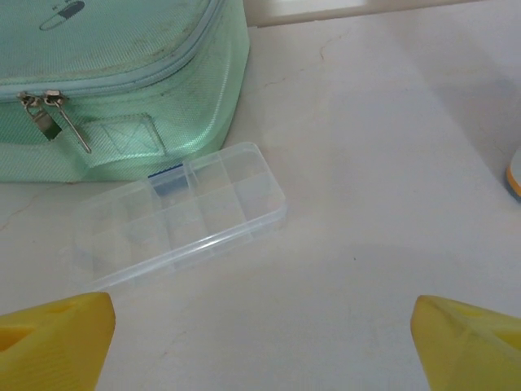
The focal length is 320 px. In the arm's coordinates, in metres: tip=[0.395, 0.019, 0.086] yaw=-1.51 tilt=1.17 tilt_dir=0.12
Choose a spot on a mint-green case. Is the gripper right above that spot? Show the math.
Mint-green case: at (120, 89)
Going straight down, the gripper lands at: (284, 365)
Gap right in the picture: about -0.077 m
Gap up in the picture: about 0.121 m
Picture right, in the arm's axes = (cos(yaw), sin(yaw)) = (cos(-1.51), sin(-1.51)) = (0.061, -0.998)
Picture up, in the arm's axes = (-sin(yaw), cos(yaw)) = (0.998, 0.061)
Move = gap right * picture right + gap up * picture up = -0.077 * (0.061, -0.998) + 0.121 * (0.998, 0.061) = (0.116, 0.084) m
Goal = tip + move = (0.395, 0.019) + (0.116, 0.084) = (0.511, 0.103) m
Distance to move = sqrt(0.116^2 + 0.084^2) = 0.143 m
Lined up (within 0.02 m)? 0.143 >= 0.02, so no
